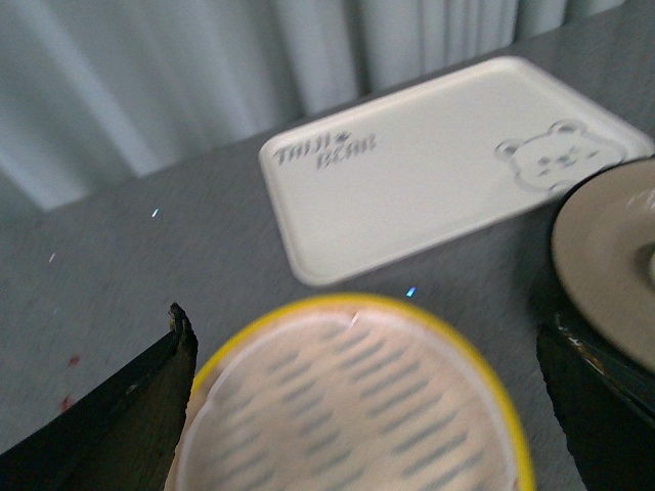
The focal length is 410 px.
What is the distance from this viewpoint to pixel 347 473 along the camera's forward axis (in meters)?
0.260

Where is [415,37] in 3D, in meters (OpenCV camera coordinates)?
(0.124, -0.302, 0.572)

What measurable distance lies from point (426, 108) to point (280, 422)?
1.511ft

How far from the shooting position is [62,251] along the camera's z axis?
1.770 ft

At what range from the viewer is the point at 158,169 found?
0.620 meters

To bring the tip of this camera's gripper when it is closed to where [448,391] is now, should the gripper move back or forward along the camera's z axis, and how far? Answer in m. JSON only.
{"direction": "forward", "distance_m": 0.177}

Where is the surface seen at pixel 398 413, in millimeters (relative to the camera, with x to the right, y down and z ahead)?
(49, 111, 278)

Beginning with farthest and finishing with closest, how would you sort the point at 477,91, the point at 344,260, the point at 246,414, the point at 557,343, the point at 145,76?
the point at 477,91 → the point at 145,76 → the point at 344,260 → the point at 246,414 → the point at 557,343

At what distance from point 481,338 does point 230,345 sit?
0.196 meters

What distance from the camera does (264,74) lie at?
572 mm

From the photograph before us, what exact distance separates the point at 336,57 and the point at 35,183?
18.32 inches

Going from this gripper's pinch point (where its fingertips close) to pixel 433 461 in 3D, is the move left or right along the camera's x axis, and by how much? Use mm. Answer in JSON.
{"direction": "right", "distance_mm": 57}

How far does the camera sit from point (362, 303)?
302 mm

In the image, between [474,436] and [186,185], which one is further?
[186,185]

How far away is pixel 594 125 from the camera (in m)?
0.465

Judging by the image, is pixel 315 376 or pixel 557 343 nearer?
pixel 557 343

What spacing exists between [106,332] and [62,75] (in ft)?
1.055

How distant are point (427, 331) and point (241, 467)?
6.19 inches

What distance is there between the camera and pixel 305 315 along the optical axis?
314mm

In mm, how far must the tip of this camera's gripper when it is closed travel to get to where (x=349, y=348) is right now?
222

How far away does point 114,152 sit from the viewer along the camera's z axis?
587mm

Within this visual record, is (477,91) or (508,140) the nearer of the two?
(508,140)

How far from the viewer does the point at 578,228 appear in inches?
13.24

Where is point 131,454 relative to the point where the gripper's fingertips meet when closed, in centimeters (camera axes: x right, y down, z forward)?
(-4.4, 1.5, -3.0)

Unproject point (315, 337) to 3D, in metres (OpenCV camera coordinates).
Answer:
(-0.009, 0.068, 0.323)

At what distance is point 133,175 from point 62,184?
0.097 metres

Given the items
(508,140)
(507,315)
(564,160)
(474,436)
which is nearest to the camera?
(474,436)
